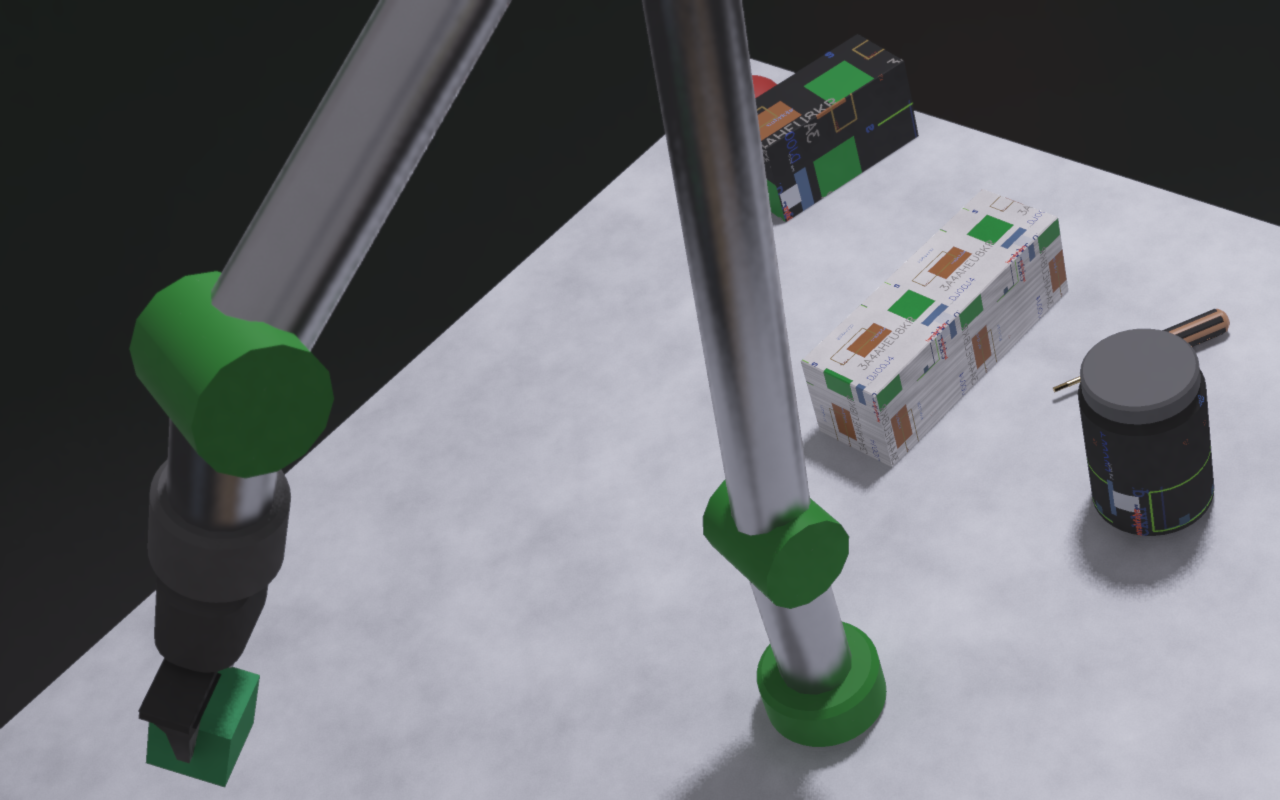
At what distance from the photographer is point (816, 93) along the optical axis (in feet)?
4.921

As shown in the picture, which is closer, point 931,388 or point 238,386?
point 238,386

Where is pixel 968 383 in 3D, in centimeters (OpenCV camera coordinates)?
(22.3, -1.1, 134.1)

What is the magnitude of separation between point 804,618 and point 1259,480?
32.5 cm

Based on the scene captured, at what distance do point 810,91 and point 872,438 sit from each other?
32.8 centimetres

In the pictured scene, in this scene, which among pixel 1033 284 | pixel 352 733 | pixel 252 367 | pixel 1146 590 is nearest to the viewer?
pixel 252 367

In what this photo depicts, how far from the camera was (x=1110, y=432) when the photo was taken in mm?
1159

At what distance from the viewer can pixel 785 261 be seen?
1488 millimetres

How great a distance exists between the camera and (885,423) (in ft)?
4.222

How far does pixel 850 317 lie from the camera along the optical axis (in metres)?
1.323

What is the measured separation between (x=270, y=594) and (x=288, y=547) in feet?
0.140

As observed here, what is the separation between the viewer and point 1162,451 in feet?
3.803

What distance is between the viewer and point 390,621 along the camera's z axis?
1.331 meters

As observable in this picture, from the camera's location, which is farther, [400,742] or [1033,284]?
[1033,284]

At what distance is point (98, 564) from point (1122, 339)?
4.972 feet

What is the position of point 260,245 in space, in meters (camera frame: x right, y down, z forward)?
(-0.142, -0.058, 0.736)

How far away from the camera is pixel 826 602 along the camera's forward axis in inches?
43.87
